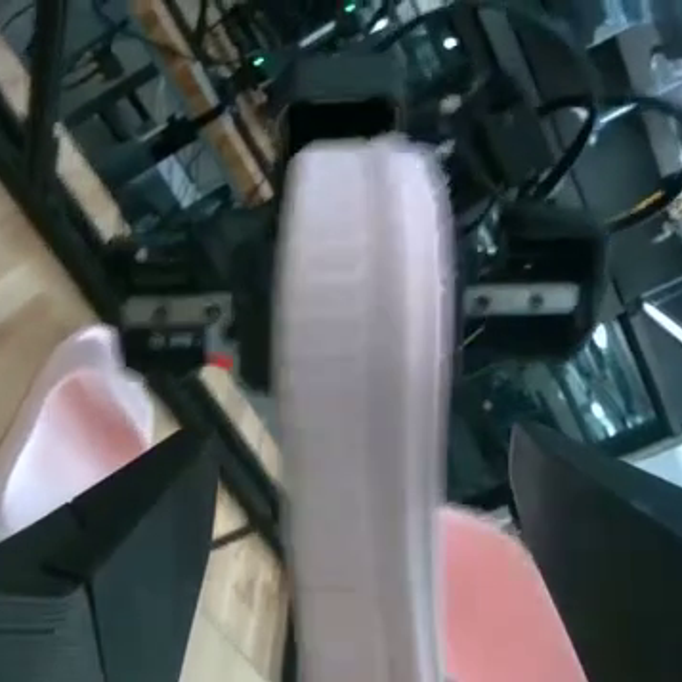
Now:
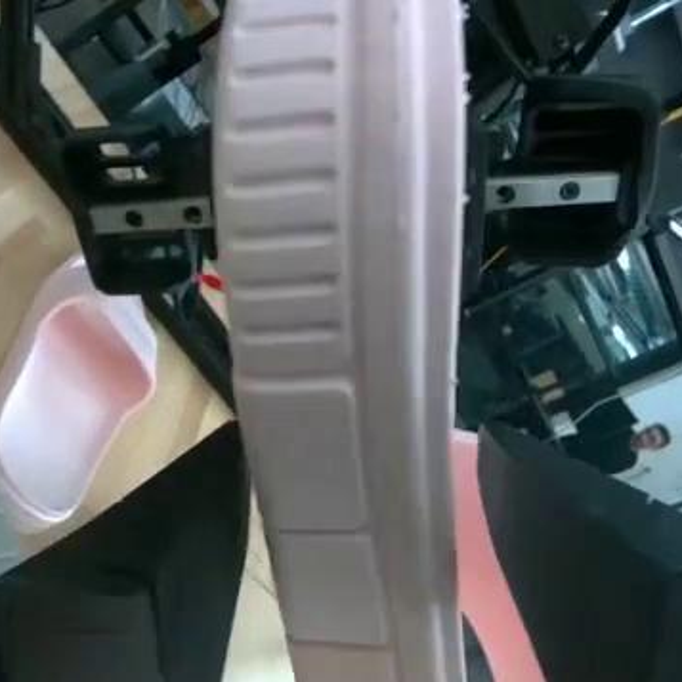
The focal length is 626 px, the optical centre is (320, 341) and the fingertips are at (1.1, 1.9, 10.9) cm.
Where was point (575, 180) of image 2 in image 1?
[541, 291]
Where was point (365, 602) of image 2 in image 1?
[368, 640]
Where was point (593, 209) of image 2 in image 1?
[555, 317]
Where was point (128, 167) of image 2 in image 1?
[159, 267]
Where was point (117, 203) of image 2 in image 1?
[146, 298]
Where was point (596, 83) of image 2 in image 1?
[558, 212]
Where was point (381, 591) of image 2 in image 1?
[381, 632]
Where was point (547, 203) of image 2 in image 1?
[517, 311]
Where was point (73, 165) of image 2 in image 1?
[110, 264]
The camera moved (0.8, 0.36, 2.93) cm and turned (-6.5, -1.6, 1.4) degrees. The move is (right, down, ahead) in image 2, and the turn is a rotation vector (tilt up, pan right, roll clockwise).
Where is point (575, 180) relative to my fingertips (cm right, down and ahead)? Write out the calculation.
Same point in image 1: (541, 291)
Lens distortion: small
With the camera's turn undone = (541, 291) rotated by (6.5, 1.6, -1.4) degrees = (562, 212)
Disparity in y = 212 − 180 = 32 px
Pixels from centre = 212 − 341 = -129 px
Depth = (focal length × move down − pixels from centre × move ahead) ÷ disparity = (626 × 0.36 − (-129) × 2.93) ÷ 32 = (225.36 − (-377.97)) ÷ 32 = 603.33 ÷ 32 = 18.9 cm
Right of the camera = (x − centre x) × depth ÷ focal length = (575 − 320) × 18.9 ÷ 626 = 7.7 cm
Down from the camera = (y − centre y) × depth ÷ focal length = (180 − 341) × 18.9 ÷ 626 = -4.9 cm
Offset = (right, down, depth) − fingertips = (7.7, -4.9, 18.9) − (1.1, 1.9, 10.9) = (6.6, -6.8, 8.0) cm
Between the fingers? no
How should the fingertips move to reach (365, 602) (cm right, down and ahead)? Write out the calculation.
Same point in image 1: (368, 640)
Lens distortion: small
With the camera's turn undone = (368, 640) rotated by (6.5, 1.6, -1.4) degrees = (389, 556)
Disparity in y = 556 − 602 = -46 px
Pixels from centre = 556 − 341 = 215 px
Depth = (focal length × move down − pixels from centre × move ahead) ÷ disparity = (626 × 0.36 − 215 × 2.93) ÷ (-46) = (225.36 − 629.95) ÷ (-46) = -404.59 ÷ (-46) = 8.8 cm
Right of the camera = (x − centre x) × depth ÷ focal length = (365 − 320) × 8.8 ÷ 626 = 0.6 cm
Down from the camera = (y − centre y) × depth ÷ focal length = (602 − 341) × 8.8 ÷ 626 = 3.7 cm
Offset = (right, down, depth) − fingertips = (0.6, 3.7, 8.8) − (1.1, 1.9, 10.9) = (-0.5, 1.8, -2.1) cm
Between the fingers? maybe
